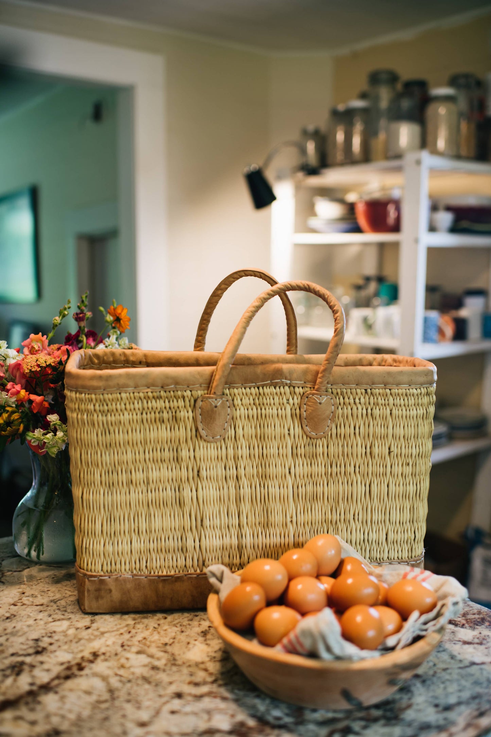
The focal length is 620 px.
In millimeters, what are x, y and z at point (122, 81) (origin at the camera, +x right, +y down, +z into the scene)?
(-466, -1090, 2348)

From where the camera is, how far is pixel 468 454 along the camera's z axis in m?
2.52

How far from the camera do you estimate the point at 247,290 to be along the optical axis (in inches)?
106

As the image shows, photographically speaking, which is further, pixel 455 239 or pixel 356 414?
pixel 455 239

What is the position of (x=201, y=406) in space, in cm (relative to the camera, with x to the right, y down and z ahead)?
(-5, 4, 73)

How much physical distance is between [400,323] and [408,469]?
4.57 ft

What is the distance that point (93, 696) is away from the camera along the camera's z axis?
61 cm

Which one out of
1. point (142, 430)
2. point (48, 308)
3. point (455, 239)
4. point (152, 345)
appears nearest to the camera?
point (142, 430)

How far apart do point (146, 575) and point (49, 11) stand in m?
2.18

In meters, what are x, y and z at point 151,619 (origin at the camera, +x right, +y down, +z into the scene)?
(-0.11, 0.31, 0.76)

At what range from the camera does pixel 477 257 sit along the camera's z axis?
7.82 feet

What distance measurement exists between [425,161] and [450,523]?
147cm

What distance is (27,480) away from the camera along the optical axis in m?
3.36

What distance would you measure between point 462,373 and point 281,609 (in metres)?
2.06

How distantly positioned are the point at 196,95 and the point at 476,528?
204 cm

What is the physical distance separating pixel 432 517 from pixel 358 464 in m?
2.03

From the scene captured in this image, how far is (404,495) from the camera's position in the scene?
791 mm

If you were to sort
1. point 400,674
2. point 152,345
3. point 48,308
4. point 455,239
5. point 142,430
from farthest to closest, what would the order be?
point 48,308, point 152,345, point 455,239, point 142,430, point 400,674

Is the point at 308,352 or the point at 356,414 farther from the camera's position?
the point at 308,352

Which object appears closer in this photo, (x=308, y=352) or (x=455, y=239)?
(x=455, y=239)

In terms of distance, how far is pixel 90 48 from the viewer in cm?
227

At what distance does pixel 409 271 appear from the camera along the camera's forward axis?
6.70 ft

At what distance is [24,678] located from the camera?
2.11 ft
